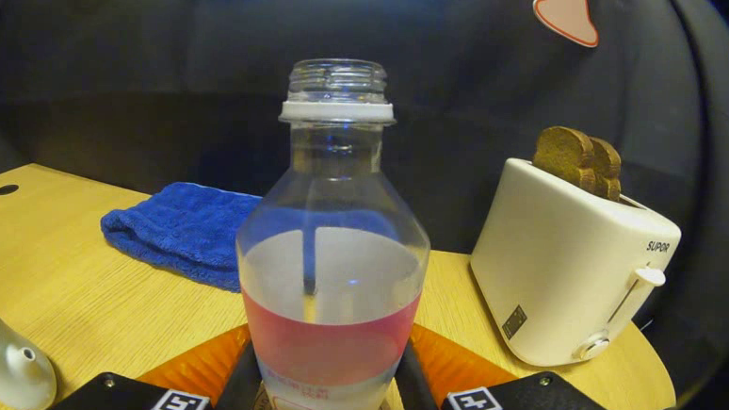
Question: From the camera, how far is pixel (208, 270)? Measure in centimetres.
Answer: approx. 23.2 centimetres

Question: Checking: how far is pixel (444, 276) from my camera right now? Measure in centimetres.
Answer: approx. 32.7 centimetres

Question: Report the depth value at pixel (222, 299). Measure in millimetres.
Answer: approx. 221 millimetres

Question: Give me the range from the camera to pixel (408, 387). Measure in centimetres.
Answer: approx. 8.5 centimetres

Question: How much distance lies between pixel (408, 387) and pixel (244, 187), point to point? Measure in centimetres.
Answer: approx. 35.1 centimetres

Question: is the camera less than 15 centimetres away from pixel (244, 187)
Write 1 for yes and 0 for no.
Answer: 0

